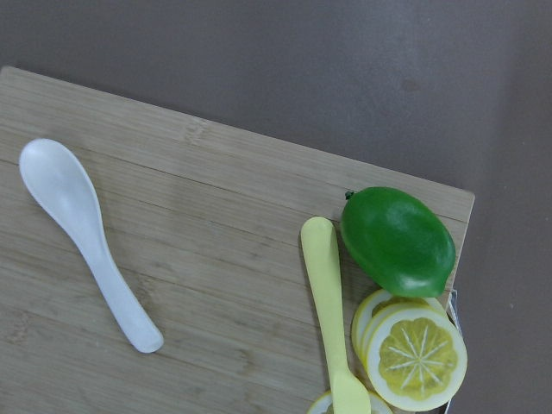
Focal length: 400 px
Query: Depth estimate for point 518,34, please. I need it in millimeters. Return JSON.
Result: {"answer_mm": 278}
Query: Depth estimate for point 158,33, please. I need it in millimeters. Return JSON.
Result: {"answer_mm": 287}
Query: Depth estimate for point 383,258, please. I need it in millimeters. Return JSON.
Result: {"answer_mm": 212}
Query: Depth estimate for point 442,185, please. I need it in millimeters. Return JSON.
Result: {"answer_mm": 256}
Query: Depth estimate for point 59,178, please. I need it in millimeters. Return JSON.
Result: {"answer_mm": 250}
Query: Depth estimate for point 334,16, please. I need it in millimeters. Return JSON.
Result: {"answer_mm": 284}
